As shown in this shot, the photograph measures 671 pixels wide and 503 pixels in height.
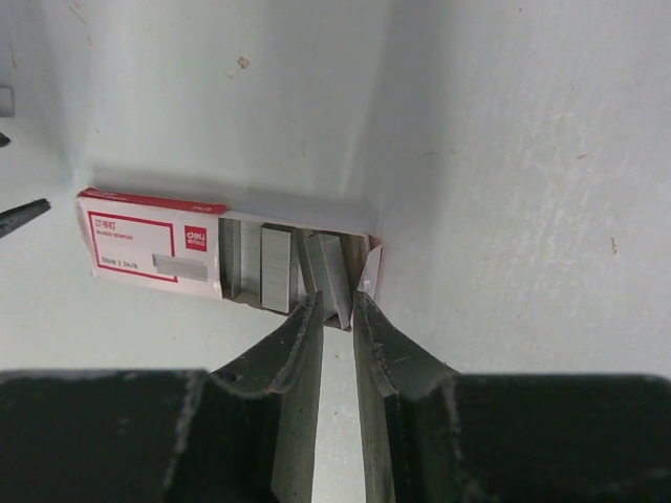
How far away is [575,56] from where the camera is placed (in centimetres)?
11.6

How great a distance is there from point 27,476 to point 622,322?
0.536ft

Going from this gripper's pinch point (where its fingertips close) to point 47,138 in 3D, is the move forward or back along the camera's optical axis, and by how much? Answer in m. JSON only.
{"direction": "forward", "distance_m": 0.022}

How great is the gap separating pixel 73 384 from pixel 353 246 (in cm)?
11.9

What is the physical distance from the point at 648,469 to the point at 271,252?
13.6 cm

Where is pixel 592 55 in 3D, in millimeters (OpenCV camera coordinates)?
(72, -57, 115)

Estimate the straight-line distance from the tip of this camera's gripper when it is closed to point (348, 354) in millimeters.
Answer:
36

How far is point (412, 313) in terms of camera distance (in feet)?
0.52

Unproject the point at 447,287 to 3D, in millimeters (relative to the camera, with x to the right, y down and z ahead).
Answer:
(39, 12, 151)

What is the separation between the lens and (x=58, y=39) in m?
0.15

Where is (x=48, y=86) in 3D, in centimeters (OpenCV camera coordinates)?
(-11.6, -6.7, 16.2)

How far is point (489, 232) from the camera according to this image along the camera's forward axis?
0.14m

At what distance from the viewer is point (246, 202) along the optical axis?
15.9cm

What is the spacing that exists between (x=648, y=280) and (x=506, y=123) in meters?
0.07

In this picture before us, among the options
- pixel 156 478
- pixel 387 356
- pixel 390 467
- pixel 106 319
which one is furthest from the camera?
pixel 106 319

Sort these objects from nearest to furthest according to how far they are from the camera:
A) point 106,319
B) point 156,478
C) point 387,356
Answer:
point 156,478 → point 387,356 → point 106,319

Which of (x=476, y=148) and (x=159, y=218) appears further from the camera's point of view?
(x=159, y=218)

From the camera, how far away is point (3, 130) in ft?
0.58

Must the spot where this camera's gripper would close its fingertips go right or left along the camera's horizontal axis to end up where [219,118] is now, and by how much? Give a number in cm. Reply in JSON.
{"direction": "left", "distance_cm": 4.3}

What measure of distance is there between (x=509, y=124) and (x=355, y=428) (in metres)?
0.14

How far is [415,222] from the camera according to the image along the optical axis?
0.476 ft

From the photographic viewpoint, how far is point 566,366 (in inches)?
5.95

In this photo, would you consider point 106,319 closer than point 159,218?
No

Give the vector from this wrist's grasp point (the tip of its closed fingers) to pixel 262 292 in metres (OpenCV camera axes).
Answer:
(-0.030, -0.002, 0.014)

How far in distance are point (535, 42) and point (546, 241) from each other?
6.1 cm

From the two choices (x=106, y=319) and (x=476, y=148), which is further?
(x=106, y=319)

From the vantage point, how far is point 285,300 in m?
0.16
